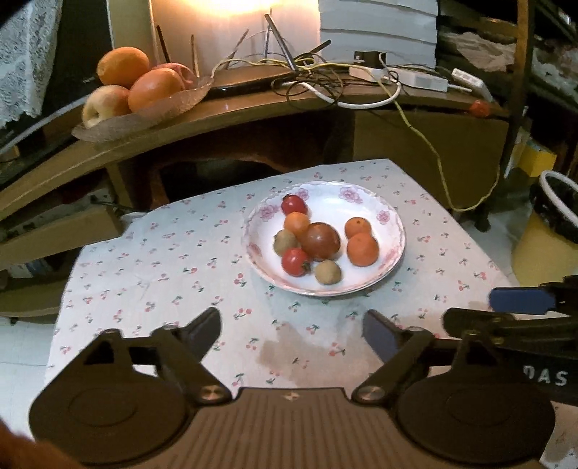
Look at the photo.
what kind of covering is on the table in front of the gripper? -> It's a white covering with a small floral print.
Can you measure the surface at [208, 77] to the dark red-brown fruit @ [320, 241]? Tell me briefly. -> Best guess: 34.2cm.
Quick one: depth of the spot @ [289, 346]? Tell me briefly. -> About 23.7cm.
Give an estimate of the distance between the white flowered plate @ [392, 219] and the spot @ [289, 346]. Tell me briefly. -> Estimated: 18.4cm.
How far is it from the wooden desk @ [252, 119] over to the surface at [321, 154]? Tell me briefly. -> Looks like 21.8cm.
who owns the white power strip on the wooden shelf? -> I can't tell who owns it from a photo.
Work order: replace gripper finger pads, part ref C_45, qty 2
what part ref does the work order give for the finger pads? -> The part ref is C_45.
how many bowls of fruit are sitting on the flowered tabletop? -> just one
